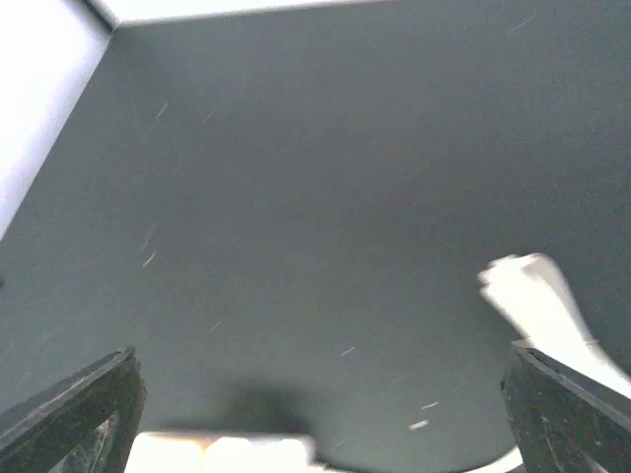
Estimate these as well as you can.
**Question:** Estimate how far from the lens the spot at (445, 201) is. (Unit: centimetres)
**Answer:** About 35.9 cm.

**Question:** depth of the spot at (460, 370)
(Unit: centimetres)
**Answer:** About 30.3 cm.

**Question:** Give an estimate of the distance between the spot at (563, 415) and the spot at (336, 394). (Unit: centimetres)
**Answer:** About 27.4 cm.

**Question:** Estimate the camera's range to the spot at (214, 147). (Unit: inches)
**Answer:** About 18.9 in.

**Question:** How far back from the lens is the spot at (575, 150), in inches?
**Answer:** About 13.3 in.

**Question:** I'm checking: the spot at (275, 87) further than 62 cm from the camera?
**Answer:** No.

